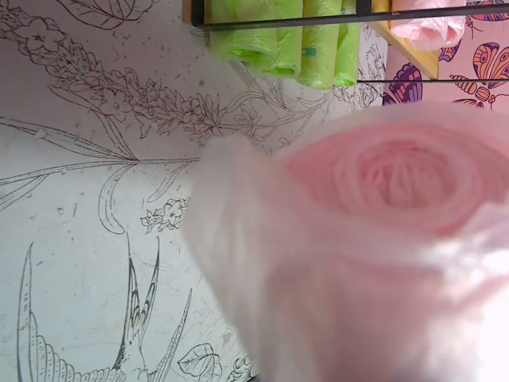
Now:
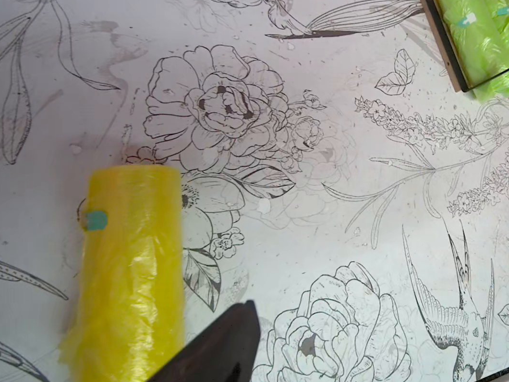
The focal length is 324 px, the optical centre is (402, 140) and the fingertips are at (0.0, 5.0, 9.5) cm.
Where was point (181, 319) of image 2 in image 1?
out of view
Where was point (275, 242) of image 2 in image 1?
out of view
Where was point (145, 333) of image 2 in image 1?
out of view
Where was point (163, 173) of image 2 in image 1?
out of view
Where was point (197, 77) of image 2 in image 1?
out of view
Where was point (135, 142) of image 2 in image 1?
out of view
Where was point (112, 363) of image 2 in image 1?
out of view
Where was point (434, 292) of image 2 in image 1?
[69, 352]
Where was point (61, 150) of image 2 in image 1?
out of view
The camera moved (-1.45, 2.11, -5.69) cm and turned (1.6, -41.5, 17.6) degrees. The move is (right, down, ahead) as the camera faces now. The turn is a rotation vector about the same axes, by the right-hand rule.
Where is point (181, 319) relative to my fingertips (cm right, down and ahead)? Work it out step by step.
In image 1: out of view, so can't triangulate
Depth ≈ 20.6 cm
Right of the camera ≈ -14.1 cm
Down from the camera ≈ 10.7 cm
From the fingertips = (right, down, depth) - fingertips = (-14.1, 10.7, 20.6) - (0.0, 5.0, 9.5) = (-14.1, 5.7, 11.1) cm
Between the fingers? no
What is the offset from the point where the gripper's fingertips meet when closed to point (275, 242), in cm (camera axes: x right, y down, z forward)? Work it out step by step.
In image 1: out of view, so can't triangulate
Depth ≈ 27.3 cm
Right of the camera ≈ -10.7 cm
Down from the camera ≈ 8.1 cm
From the fingertips = (right, down, depth) - fingertips = (-10.7, 8.1, 27.3) - (0.0, 5.0, 9.5) = (-10.7, 3.1, 17.8) cm
Between the fingers? no
